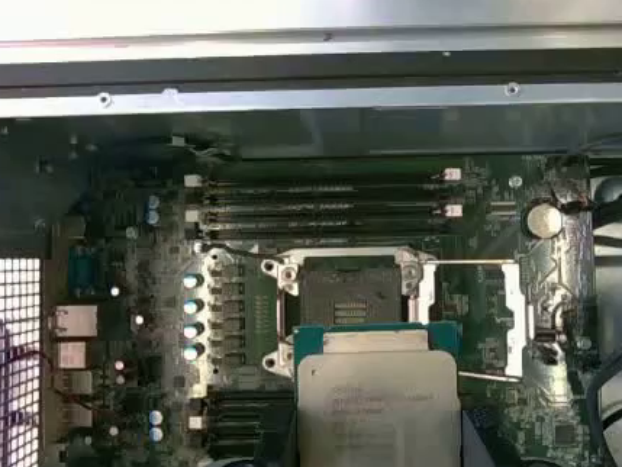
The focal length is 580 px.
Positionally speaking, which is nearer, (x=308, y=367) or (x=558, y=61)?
(x=308, y=367)

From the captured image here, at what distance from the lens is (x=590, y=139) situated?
0.301 m

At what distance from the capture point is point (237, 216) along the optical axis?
0.342 metres

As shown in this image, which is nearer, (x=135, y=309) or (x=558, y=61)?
(x=558, y=61)

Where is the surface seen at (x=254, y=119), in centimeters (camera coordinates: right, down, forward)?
(-2.5, -5.1, 25.6)

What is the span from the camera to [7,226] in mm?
264

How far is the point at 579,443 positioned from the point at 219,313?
22.0cm

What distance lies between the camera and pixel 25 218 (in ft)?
0.884

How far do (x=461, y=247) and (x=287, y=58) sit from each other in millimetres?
183

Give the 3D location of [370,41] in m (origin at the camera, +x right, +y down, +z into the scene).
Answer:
(0.037, -0.120, 0.352)

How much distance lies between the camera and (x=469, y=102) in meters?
0.189

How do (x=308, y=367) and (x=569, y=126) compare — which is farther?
(x=569, y=126)

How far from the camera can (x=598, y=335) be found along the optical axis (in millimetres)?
325

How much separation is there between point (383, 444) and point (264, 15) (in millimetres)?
286

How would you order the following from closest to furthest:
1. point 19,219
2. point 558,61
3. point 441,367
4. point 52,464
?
point 441,367
point 558,61
point 19,219
point 52,464

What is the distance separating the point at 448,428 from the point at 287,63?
0.124 m

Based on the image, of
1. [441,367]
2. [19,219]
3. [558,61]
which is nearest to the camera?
[441,367]

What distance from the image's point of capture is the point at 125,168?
350 mm

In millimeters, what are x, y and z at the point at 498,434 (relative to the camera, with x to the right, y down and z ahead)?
(44, 47, 135)

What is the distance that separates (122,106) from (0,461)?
18.8 cm

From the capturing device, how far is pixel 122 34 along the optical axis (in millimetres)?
364

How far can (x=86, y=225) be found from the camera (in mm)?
328

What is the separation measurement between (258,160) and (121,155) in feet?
0.253
